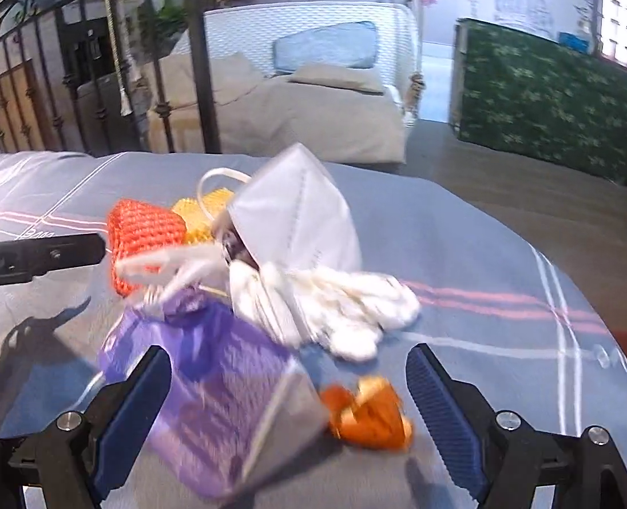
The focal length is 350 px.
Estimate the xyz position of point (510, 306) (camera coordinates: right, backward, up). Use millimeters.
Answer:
(156, -246, -40)

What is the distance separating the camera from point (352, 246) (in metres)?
0.27

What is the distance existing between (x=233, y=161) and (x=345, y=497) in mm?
438

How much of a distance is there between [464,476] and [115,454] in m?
0.08

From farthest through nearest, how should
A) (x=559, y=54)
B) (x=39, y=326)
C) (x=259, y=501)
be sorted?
(x=559, y=54)
(x=39, y=326)
(x=259, y=501)

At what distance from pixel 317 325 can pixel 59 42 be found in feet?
5.15

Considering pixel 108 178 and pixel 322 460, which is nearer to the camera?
pixel 322 460

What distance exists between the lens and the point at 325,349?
0.24 meters

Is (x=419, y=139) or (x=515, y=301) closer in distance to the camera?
(x=515, y=301)

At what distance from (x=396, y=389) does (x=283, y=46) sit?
171.0 centimetres

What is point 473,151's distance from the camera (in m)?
1.81

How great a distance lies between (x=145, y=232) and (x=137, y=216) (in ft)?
0.07

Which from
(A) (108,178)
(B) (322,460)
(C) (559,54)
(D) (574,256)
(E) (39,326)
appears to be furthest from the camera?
(C) (559,54)

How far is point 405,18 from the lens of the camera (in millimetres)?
1330

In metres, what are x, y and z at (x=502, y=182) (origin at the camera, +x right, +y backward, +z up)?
(0.912, -1.513, 0.347)

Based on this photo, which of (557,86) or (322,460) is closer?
(322,460)

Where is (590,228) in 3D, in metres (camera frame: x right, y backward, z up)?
(1.244, -1.220, 0.121)

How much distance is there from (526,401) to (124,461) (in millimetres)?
224

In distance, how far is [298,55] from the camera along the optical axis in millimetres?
1497

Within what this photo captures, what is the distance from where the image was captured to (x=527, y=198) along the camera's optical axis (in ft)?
4.58

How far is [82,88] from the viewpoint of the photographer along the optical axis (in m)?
1.18

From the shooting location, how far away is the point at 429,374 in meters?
0.10

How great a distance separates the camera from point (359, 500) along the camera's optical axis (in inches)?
5.98
